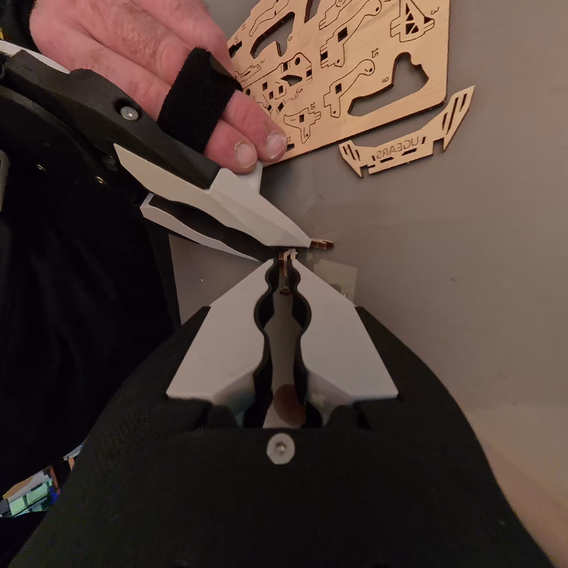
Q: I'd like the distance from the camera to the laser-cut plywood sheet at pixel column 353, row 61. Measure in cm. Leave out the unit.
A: 11.9
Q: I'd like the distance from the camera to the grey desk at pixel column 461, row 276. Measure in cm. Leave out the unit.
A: 11.1
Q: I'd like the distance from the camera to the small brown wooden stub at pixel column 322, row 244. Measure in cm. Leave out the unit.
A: 14.9
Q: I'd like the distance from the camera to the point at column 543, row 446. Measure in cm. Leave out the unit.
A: 10.5
